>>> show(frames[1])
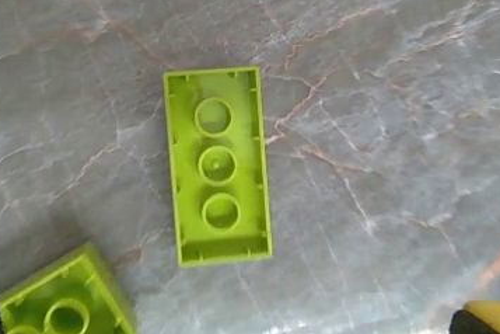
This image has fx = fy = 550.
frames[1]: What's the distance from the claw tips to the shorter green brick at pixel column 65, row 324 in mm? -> The fingertips are 99 millimetres from the shorter green brick at pixel column 65, row 324.
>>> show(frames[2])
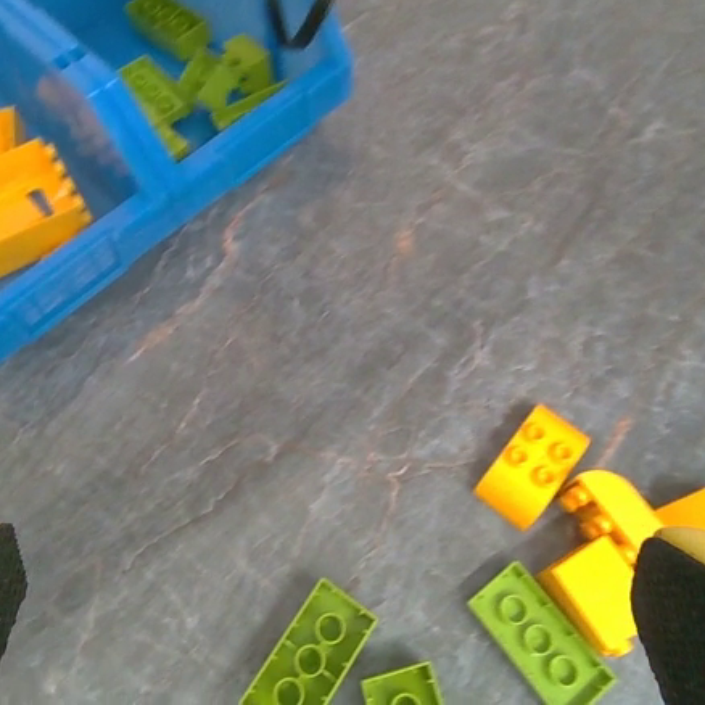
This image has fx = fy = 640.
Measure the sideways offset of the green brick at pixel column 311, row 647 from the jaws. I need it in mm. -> 7 millimetres to the left to line up with the green brick at pixel column 311, row 647.
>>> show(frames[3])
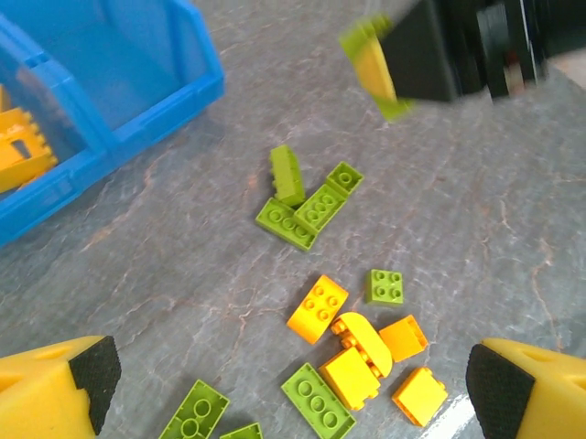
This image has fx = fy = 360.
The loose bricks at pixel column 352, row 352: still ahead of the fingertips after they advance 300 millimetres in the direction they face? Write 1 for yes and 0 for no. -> 0
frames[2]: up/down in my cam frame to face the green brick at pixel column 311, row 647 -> Down in the wrist-cam view.
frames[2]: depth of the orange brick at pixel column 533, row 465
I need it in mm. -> Close to 320 millimetres.
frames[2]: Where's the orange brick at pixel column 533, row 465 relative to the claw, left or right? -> Right, I think.
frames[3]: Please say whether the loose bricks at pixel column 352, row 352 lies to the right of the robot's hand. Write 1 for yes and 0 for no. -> 1
